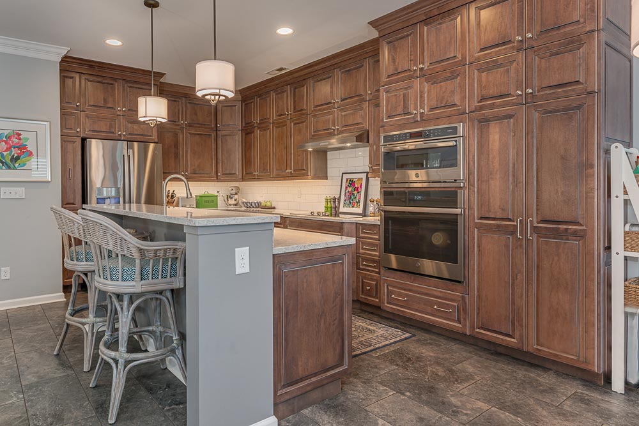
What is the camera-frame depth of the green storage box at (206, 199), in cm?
621.5
